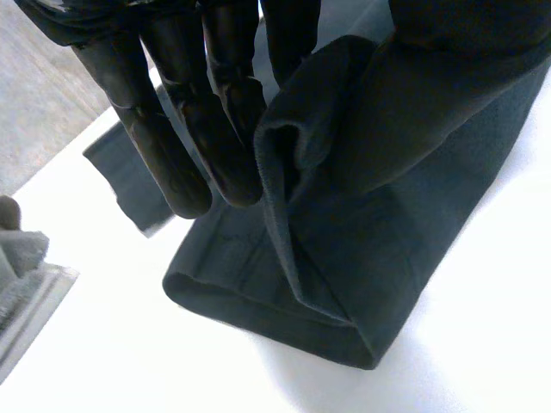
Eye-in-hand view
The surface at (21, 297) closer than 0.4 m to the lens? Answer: yes
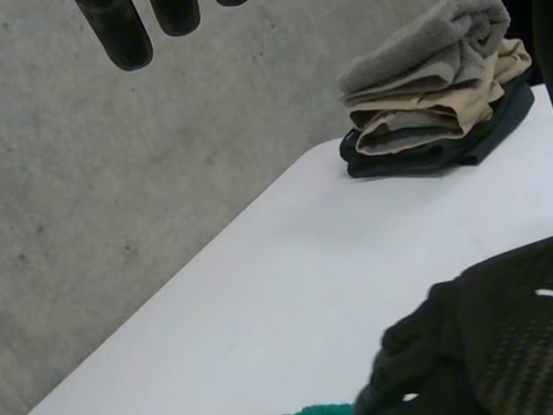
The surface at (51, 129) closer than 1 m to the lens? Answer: yes
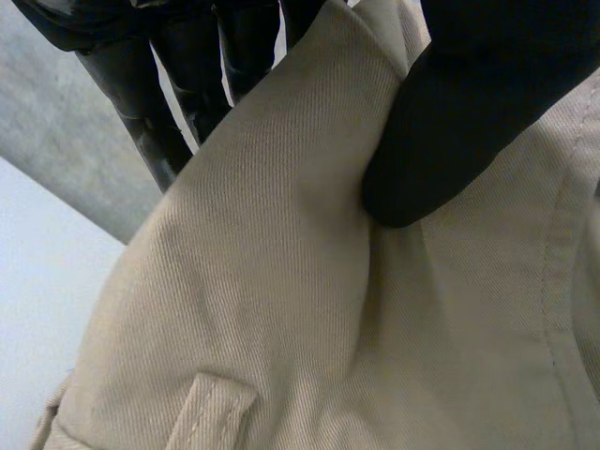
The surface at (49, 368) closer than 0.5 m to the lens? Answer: yes
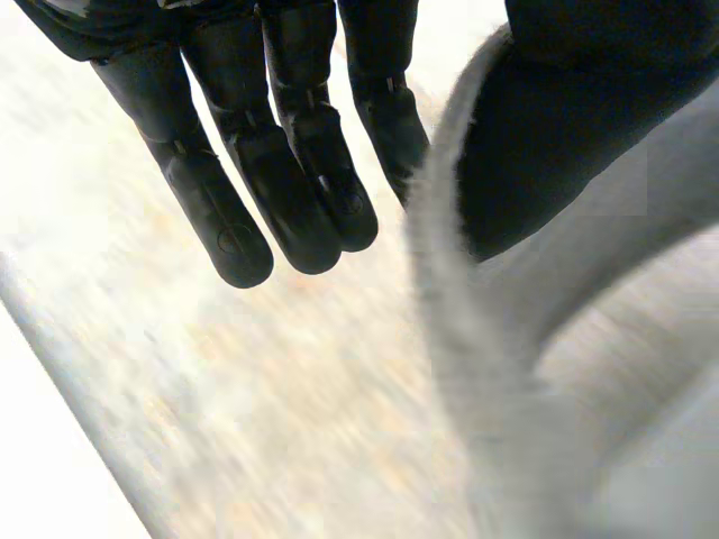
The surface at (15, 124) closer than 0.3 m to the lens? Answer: no
